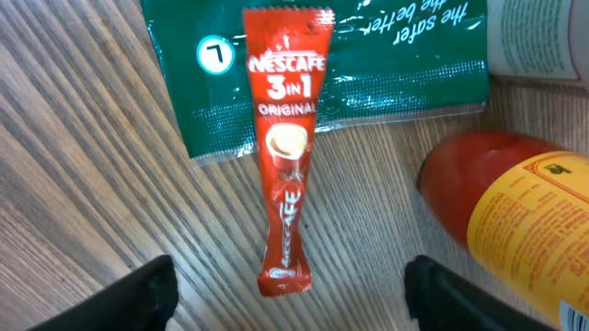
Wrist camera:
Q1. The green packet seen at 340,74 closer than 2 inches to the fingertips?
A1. no

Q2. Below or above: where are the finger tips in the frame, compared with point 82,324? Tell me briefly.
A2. The finger tips appear above point 82,324 in the frame.

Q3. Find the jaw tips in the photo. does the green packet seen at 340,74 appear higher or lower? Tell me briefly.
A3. The green packet seen at 340,74 is higher in the photo.

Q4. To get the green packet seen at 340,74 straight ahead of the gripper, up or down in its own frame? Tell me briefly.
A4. The gripper should go up.

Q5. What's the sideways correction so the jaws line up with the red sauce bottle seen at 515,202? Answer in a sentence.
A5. Seen from the wrist camera, the red sauce bottle seen at 515,202 is offset from the fingertips by 8.2 centimeters to the right.

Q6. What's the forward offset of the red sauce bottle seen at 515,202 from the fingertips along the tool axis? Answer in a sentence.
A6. Measured along the approach axis, the fingertips are short of the red sauce bottle seen at 515,202 by 2.1 centimeters.

